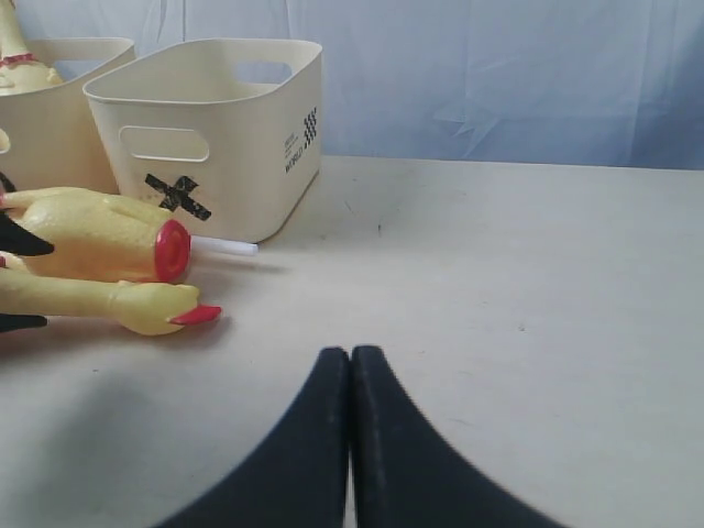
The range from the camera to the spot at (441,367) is 0.376 metres.
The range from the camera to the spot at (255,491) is 0.066 metres.
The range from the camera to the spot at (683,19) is 0.650 metres.
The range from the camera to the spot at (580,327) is 0.408 metres.
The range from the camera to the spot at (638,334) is 0.399 metres.
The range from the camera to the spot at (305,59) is 0.623 metres.
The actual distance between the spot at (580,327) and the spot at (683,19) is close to 0.466 metres.
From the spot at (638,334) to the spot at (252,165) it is 0.330 metres.
